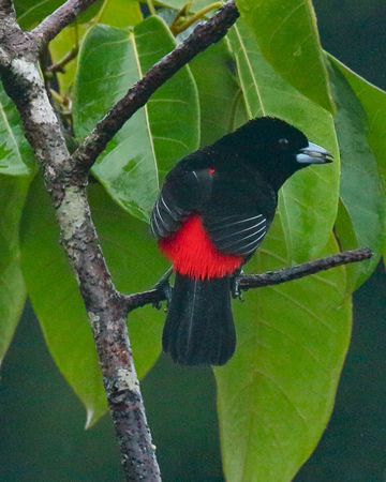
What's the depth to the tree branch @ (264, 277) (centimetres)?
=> 64 cm
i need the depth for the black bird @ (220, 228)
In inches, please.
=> 27 in
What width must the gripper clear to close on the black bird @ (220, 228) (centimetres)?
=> 7 cm
